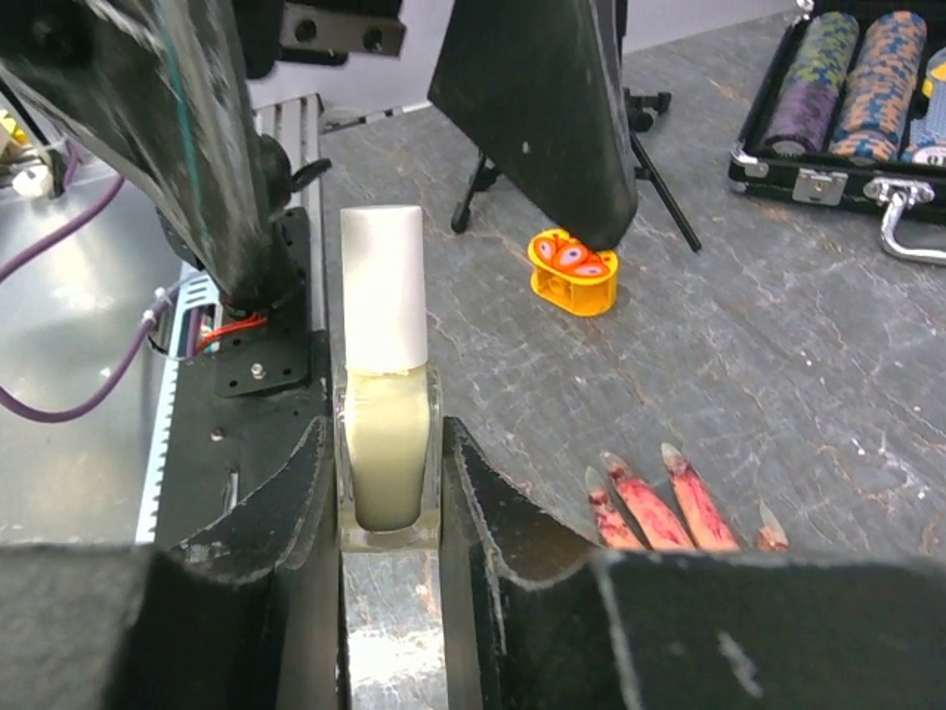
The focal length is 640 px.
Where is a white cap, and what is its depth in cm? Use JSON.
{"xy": [383, 230], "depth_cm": 11.5}
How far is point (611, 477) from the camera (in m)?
0.350
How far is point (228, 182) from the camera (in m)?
0.087
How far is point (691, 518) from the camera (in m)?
0.312
